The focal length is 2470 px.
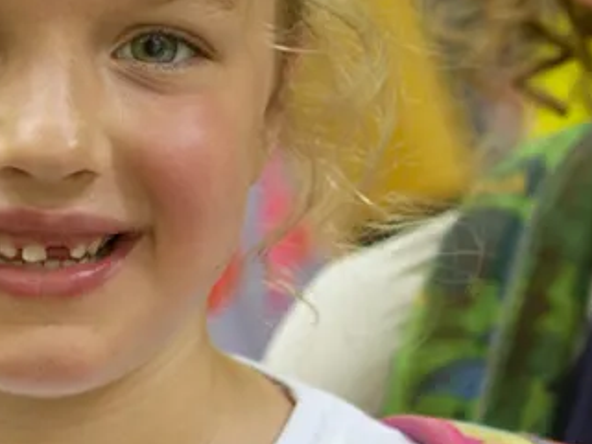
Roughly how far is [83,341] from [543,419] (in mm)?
456

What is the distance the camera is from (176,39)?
121 centimetres

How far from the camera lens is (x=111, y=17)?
117 cm

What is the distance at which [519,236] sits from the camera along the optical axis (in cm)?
163

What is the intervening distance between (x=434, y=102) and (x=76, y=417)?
1070 millimetres

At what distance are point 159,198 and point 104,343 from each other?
77 mm

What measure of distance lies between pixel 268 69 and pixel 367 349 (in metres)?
0.37

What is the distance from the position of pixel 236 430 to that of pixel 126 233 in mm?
146

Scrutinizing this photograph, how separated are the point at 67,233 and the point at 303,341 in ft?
1.48

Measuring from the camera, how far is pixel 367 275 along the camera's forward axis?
1.62m

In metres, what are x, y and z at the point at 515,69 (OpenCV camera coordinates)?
(0.16, -0.11, 1.84)

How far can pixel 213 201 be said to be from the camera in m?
1.21

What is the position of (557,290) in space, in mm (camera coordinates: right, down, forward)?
(170, 44, 1604)

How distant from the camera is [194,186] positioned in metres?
1.20

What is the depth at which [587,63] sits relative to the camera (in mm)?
1763

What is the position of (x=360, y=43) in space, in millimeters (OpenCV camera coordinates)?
(36, -100, 1384)

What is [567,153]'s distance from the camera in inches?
66.4

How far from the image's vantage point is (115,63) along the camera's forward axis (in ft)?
3.88
